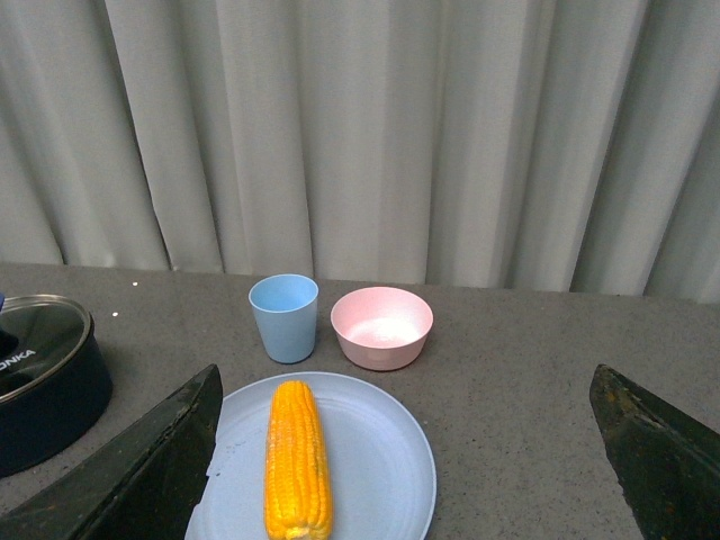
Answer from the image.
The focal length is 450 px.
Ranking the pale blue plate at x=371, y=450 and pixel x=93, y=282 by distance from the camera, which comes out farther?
pixel x=93, y=282
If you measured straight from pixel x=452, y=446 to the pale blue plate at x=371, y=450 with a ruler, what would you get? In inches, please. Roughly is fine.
3 in
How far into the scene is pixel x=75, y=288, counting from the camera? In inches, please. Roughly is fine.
26 in
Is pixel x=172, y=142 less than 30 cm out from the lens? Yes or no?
no
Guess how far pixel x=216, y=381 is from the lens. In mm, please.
97 mm
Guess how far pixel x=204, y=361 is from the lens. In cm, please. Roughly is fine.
52 cm
